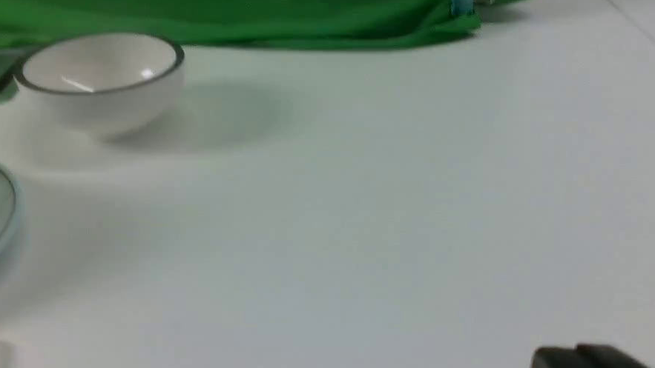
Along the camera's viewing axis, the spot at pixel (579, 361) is 4.3 in out.
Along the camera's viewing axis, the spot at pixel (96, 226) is 15.3 in out.
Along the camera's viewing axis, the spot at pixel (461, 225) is 15.5 in out.
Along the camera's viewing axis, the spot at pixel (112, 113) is 16.7 in out.
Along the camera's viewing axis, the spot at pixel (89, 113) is 16.6 in out.
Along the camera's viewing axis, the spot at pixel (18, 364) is 11.9 in out.
